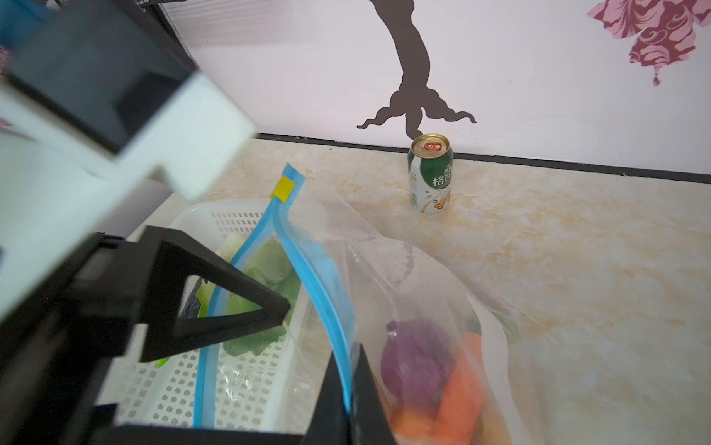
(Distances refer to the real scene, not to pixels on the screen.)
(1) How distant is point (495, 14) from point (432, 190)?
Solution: 26.1 cm
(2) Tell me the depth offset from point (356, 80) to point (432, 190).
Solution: -13.7 cm
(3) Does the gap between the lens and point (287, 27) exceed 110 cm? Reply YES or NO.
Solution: NO
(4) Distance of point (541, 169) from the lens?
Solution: 45.7 cm
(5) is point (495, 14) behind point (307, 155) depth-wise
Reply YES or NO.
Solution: NO
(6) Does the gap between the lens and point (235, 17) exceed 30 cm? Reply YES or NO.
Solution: YES
